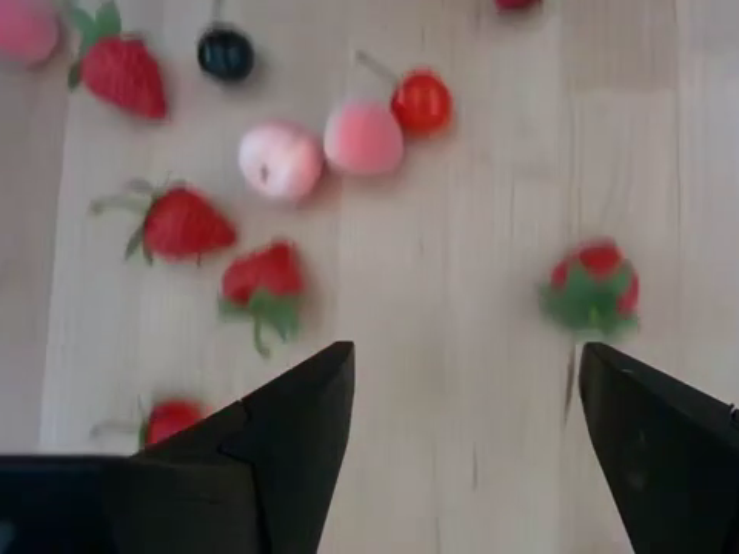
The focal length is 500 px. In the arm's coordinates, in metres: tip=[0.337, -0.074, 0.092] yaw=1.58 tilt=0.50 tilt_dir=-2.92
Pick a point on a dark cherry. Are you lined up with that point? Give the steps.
Dark cherry: pixel (225, 53)
Going straight down, the gripper lands at: (473, 361)
Offset right in the image ≈ -0.103 m
Offset up in the image ≈ 0.130 m
Image right, in the arm's axes = (cos(yaw), sin(yaw)) = (cos(1.58), sin(1.58)) = (-0.009, 1.000)
Image up, in the arm's axes = (-sin(yaw), cos(yaw)) = (-1.000, -0.009)
Move = offset right × image right + offset up × image up = -0.103 × (-0.009, 1.000) + 0.130 × (-1.000, -0.009) = (-0.129, -0.104) m
Goal = tip + move = (0.337, -0.074) + (-0.129, -0.104) = (0.208, -0.178) m
Length of the move = √((-0.129)² + (-0.104)²) = 0.166 m
Lined up (within 0.02 m)? 0.166 ≥ 0.02, so no
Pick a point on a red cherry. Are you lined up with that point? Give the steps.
Red cherry: pixel (421, 99)
Going straight down, the gripper lands at: (473, 361)
Offset right in the image ≈ -0.019 m
Offset up in the image ≈ 0.103 m
Image right, in the arm's axes = (cos(yaw), sin(yaw)) = (cos(1.58), sin(1.58)) = (-0.009, 1.000)
Image up, in the arm's axes = (-sin(yaw), cos(yaw)) = (-1.000, -0.009)
Move = offset right × image right + offset up × image up = -0.019 × (-0.009, 1.000) + 0.103 × (-1.000, -0.009) = (-0.103, -0.020) m
Goal = tip + move = (0.337, -0.074) + (-0.103, -0.020) = (0.234, -0.094) m
Length of the move = √((-0.103)² + (-0.020)²) = 0.105 m
Lined up (within 0.02 m)? 0.105 ≥ 0.02, so no
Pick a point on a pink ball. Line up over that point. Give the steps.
Pink ball: pixel (362, 136)
Going straight down, the gripper lands at: (473, 361)
Offset right in the image ≈ -0.040 m
Offset up in the image ≈ 0.085 m
Image right, in the arm's axes = (cos(yaw), sin(yaw)) = (cos(1.58), sin(1.58)) = (-0.009, 1.000)
Image up, in the arm's axes = (-sin(yaw), cos(yaw)) = (-1.000, -0.009)
Move = offset right × image right + offset up × image up = -0.040 × (-0.009, 1.000) + 0.085 × (-1.000, -0.009) = (-0.085, -0.041) m
Goal = tip + move = (0.337, -0.074) + (-0.085, -0.041) = (0.252, -0.115) m
Length of the move = √((-0.085)² + (-0.041)²) = 0.094 m
Lined up before the move (within 0.02 m)? 0.094 ≥ 0.02, so no
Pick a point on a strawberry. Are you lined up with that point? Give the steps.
Strawberry: pixel (264, 287)
Going straight down, the gripper lands at: (473, 361)
Offset right in the image ≈ -0.081 m
Offset up in the image ≈ 0.029 m
Image right, in the arm's axes = (cos(yaw), sin(yaw)) = (cos(1.58), sin(1.58)) = (-0.009, 1.000)
Image up, in the arm's axes = (-sin(yaw), cos(yaw)) = (-1.000, -0.009)
Move = offset right × image right + offset up × image up = -0.081 × (-0.009, 1.000) + 0.029 × (-1.000, -0.009) = (-0.028, -0.081) m
Goal = tip + move = (0.337, -0.074) + (-0.028, -0.081) = (0.309, -0.155) m
Length of the move = √((-0.028)² + (-0.081)²) = 0.086 m
Lined up (within 0.02 m)? 0.086 ≥ 0.02, so no
